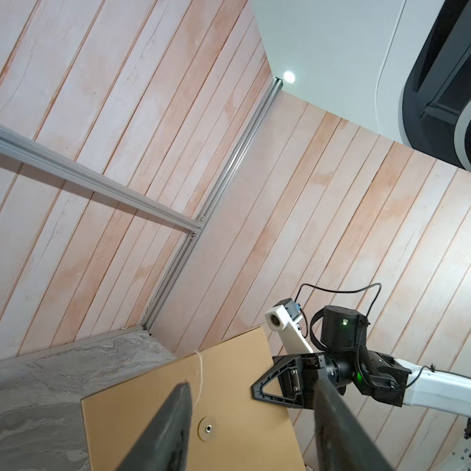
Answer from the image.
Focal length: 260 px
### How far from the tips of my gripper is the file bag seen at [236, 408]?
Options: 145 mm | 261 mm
261 mm

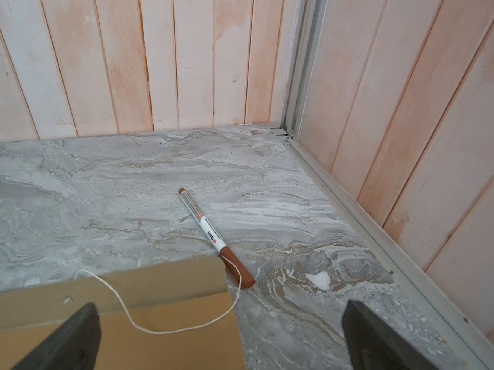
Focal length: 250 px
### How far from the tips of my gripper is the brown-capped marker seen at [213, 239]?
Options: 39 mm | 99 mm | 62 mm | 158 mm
158 mm

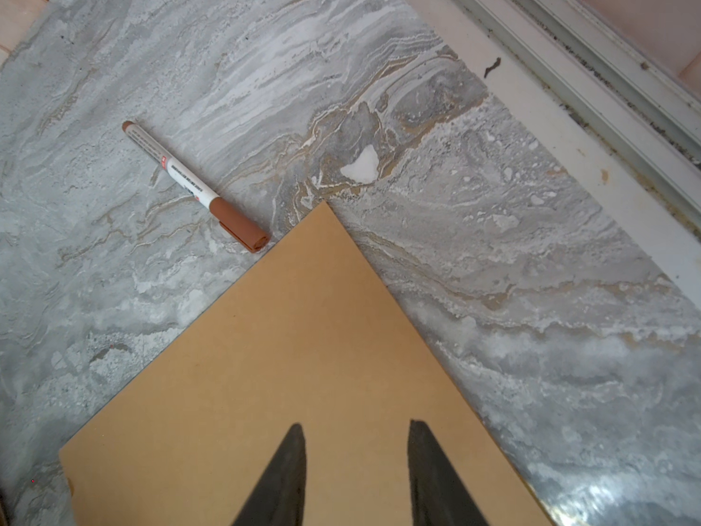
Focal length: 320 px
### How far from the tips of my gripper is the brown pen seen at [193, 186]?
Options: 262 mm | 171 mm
171 mm

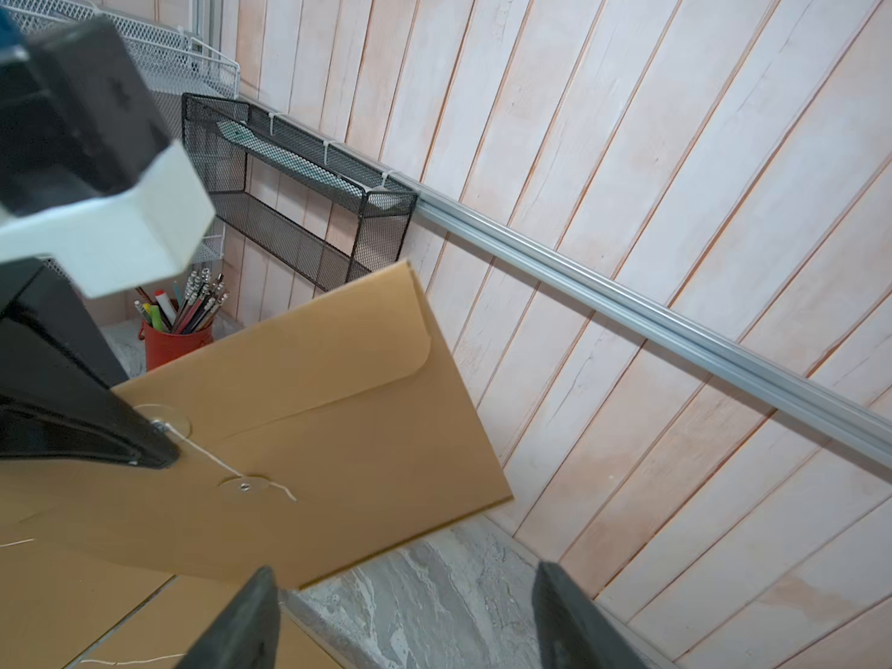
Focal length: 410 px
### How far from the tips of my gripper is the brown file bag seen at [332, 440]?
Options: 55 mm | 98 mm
98 mm

